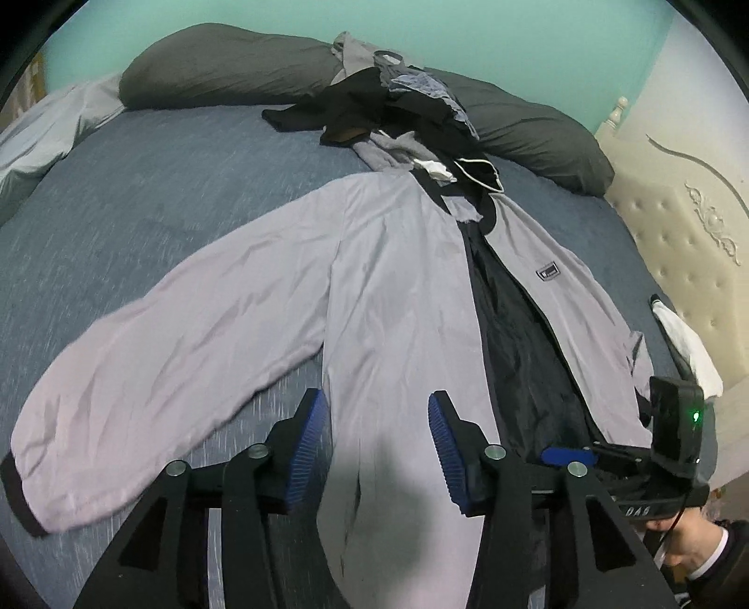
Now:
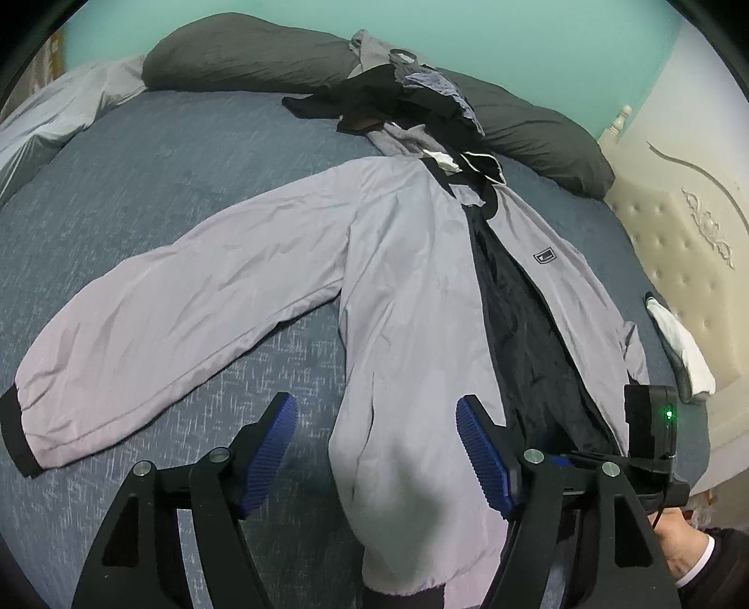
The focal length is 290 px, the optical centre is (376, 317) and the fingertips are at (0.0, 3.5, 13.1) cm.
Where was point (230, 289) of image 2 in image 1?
[204, 351]
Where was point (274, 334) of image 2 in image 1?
[253, 400]
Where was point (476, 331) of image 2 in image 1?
[475, 373]
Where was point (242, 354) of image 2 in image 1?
[223, 424]
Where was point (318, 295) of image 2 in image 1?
[297, 354]
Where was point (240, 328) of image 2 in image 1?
[218, 396]
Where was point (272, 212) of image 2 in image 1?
[246, 253]
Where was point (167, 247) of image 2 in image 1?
[138, 301]
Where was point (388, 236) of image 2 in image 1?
[376, 272]
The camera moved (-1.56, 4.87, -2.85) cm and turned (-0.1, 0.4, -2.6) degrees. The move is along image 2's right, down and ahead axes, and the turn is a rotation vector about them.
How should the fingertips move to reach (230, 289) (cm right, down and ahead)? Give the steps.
In image 1: (204, 351)
Lens distortion: too large to triangulate
Estimated depth ~ 24.6 cm
Right of the camera ~ -13.7 cm
Down from the camera ~ -2.7 cm
From the fingertips = (right, down, depth) - fingertips = (-13.7, -2.7, 24.6) - (0.0, 3.5, 13.1) = (-13.7, -6.2, 11.5) cm
Between the fingers? no
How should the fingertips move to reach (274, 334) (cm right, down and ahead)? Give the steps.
In image 1: (253, 400)
Lens distortion: too large to triangulate
Estimated depth ~ 25.0 cm
Right of the camera ~ -9.2 cm
Down from the camera ~ 1.5 cm
From the fingertips = (right, down, depth) - fingertips = (-9.2, 1.5, 25.0) - (0.0, 3.5, 13.1) = (-9.2, -2.0, 11.9) cm
Between the fingers? no
